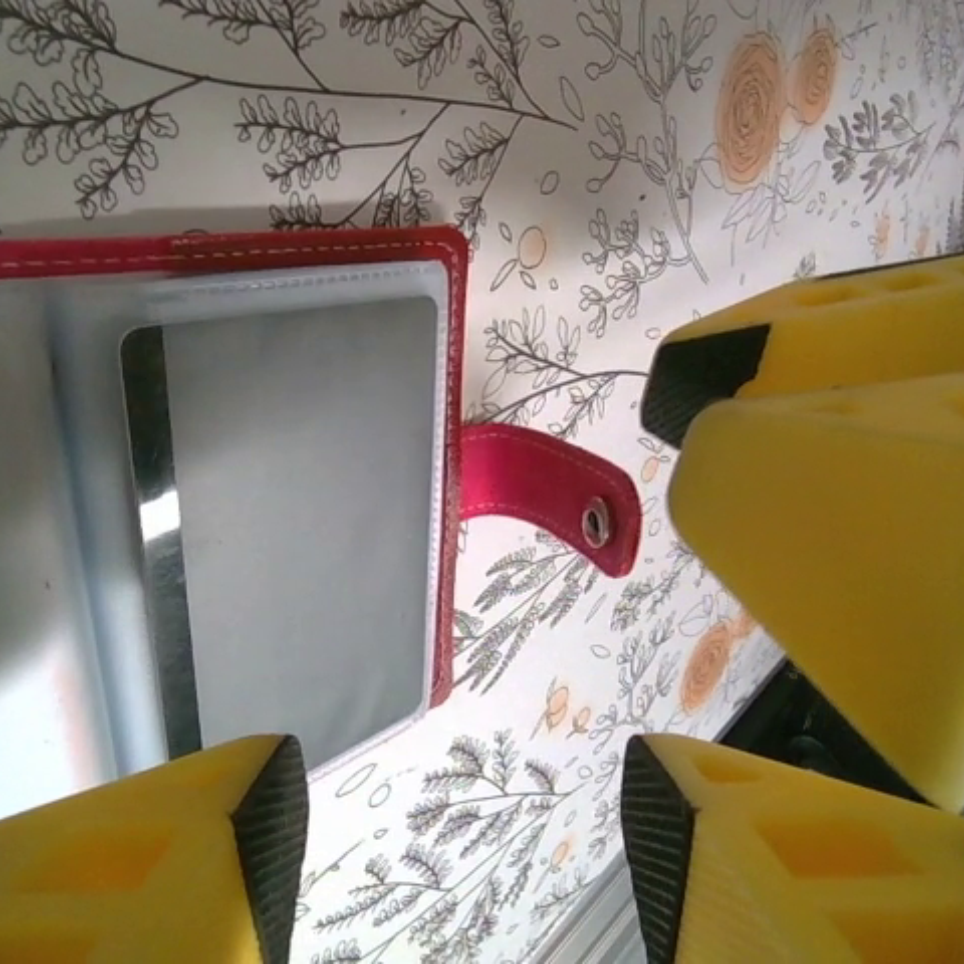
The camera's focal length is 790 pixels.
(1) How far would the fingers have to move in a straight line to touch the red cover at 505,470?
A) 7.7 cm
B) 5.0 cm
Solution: A
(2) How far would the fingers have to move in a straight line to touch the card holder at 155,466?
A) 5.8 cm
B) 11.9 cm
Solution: A
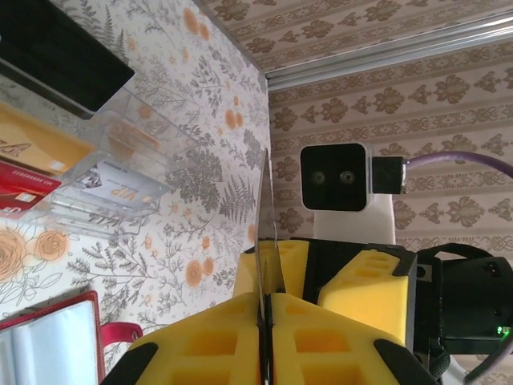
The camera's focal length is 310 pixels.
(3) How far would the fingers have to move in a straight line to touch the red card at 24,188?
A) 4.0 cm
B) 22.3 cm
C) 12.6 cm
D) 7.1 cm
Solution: B
